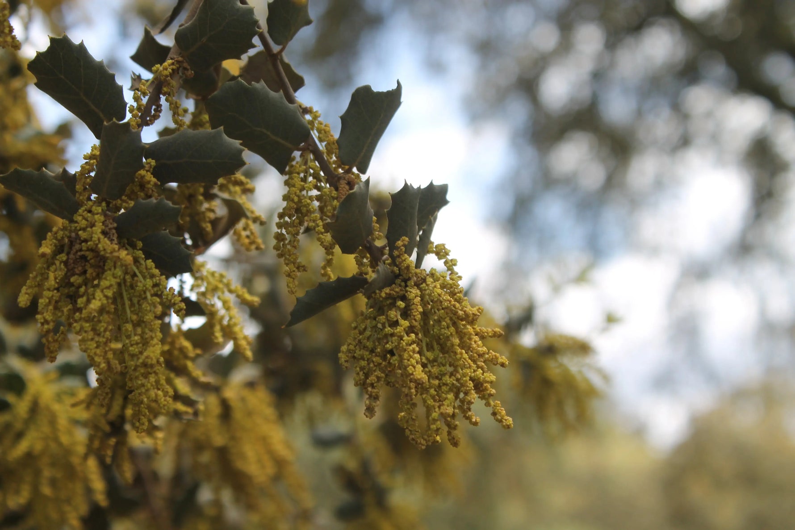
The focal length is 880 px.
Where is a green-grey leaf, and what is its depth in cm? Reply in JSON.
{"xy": [258, 121], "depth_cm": 24.7}
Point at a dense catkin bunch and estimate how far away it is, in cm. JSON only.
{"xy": [105, 307], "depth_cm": 23.0}
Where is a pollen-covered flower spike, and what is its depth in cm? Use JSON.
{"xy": [425, 350], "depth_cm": 23.9}
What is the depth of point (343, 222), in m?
0.236
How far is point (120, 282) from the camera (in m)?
0.232
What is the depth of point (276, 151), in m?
0.253
